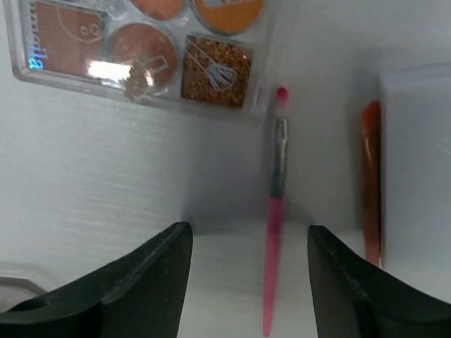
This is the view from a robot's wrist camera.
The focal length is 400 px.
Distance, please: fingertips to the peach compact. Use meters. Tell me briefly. The separation between the fingertips and the peach compact measures 0.080 metres.
